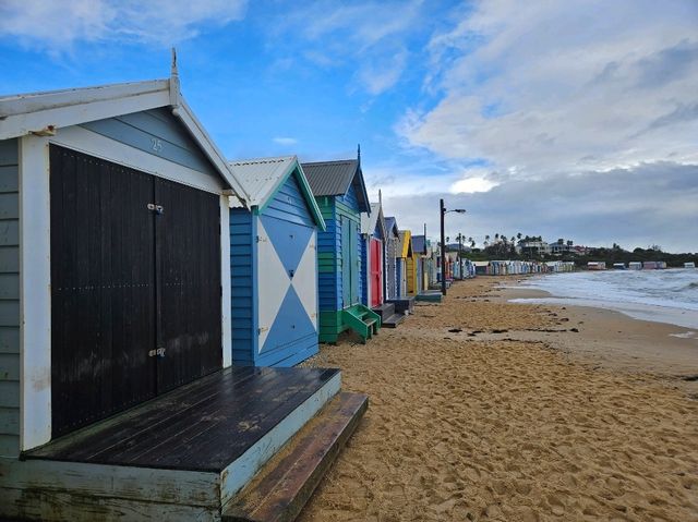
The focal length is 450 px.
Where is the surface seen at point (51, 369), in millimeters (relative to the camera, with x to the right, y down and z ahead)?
(-1939, 711, 2908)

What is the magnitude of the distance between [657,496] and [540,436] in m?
1.26

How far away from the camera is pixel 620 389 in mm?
6328

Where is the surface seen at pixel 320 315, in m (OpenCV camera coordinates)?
(-0.68, 1.28, 10.45)

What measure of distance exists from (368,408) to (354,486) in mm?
1921

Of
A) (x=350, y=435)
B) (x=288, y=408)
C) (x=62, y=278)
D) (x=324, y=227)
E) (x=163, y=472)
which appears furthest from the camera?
(x=324, y=227)

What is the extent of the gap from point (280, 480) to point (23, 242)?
2185mm

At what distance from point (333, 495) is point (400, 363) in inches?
197

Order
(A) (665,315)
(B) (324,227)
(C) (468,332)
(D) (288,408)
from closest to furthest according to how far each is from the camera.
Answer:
(D) (288,408) < (B) (324,227) < (C) (468,332) < (A) (665,315)

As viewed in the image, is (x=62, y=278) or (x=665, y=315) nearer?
(x=62, y=278)

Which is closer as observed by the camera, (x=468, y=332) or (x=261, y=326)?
(x=261, y=326)

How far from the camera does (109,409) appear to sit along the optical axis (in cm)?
342

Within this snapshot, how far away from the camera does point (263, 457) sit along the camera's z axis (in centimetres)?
299

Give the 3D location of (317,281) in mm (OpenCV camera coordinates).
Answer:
(-666, 444, 9547)

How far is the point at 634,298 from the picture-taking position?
26.3 m

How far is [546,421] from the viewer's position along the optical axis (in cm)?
501

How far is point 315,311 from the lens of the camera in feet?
29.3

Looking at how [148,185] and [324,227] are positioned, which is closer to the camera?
[148,185]

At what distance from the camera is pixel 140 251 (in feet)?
12.5

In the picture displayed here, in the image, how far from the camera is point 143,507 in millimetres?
2514

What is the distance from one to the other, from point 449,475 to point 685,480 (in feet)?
6.18

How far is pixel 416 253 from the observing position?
30.9 m

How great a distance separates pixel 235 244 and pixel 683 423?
5876mm
